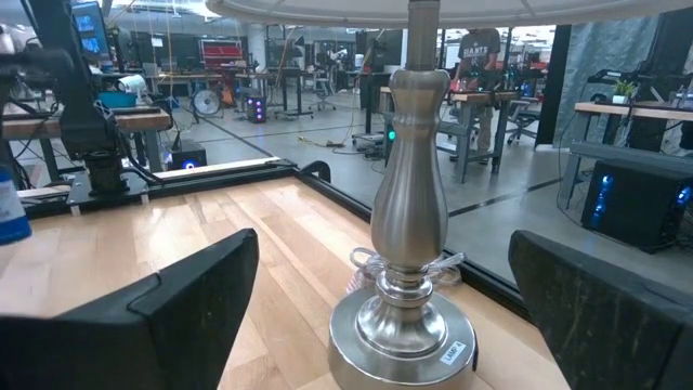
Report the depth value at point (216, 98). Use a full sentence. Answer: Seen from the camera, point (216, 98) lies at a depth of 494.8 centimeters.
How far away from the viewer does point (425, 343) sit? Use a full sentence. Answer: Along the camera's viewing axis, point (425, 343) is 27.4 centimeters out.
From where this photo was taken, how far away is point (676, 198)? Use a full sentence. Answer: Relative to the camera, point (676, 198) sits at a depth of 209.8 centimeters.
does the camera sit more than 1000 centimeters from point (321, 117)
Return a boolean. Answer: False
